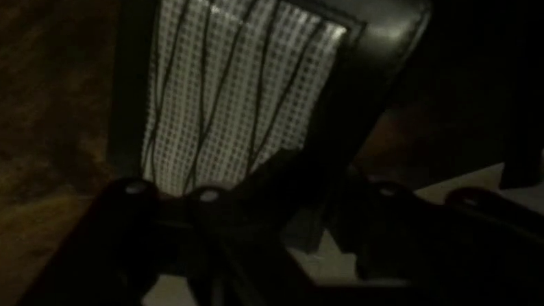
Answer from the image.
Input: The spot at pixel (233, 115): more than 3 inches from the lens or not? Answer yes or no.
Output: yes
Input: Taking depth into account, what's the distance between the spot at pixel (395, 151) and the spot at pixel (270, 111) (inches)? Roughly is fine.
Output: around 6 inches
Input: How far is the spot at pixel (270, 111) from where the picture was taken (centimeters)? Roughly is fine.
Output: around 15 centimeters
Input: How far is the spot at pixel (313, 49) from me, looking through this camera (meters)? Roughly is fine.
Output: around 0.14 meters
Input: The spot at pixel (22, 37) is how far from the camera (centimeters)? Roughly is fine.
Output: around 24 centimeters
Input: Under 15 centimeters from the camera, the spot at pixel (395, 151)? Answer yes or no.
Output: no
